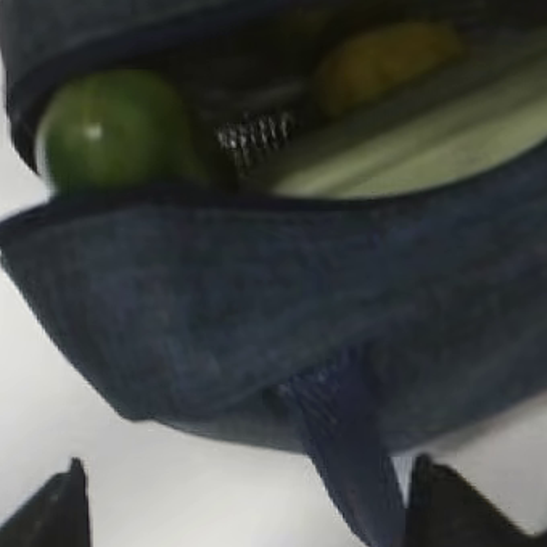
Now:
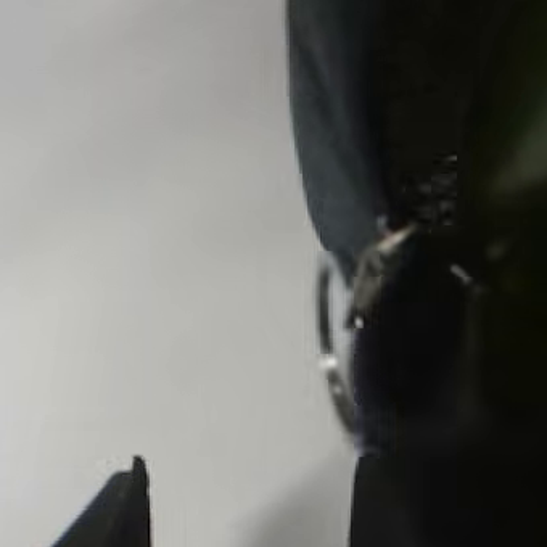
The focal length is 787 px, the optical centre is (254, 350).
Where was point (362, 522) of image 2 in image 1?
on the gripper
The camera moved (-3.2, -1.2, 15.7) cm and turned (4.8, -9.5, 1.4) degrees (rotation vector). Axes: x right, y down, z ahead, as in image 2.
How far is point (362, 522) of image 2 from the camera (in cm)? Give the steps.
In image 1: it moves with the camera, so can't triangulate
Depth by eye ≈ 10.5 cm
